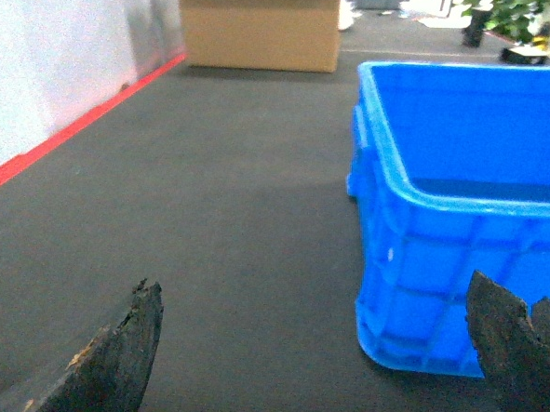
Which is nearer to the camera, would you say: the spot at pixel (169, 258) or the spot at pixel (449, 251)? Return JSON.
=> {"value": "spot at pixel (449, 251)"}
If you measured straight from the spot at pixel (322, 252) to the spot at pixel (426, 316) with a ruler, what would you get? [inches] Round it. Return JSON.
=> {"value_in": 7}
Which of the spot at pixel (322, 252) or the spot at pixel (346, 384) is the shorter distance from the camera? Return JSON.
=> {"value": "spot at pixel (346, 384)"}
